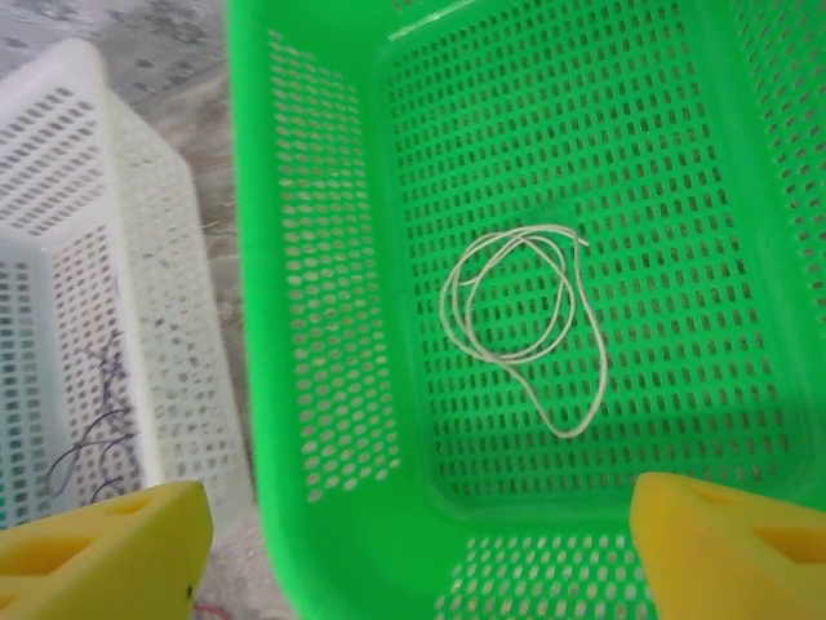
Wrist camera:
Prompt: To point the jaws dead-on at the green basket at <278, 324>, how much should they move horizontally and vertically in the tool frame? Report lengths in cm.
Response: Left by 6.3 cm, down by 3.3 cm

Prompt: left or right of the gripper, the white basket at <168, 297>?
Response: Left

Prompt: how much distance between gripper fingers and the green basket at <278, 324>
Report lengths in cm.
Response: 15.5 cm

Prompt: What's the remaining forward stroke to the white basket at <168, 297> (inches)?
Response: 7.9 in

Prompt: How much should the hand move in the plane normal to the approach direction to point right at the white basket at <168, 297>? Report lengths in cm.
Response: Left by 14.5 cm, down by 4.7 cm

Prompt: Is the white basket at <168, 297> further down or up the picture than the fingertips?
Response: Up

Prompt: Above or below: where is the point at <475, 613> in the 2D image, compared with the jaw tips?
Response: Below

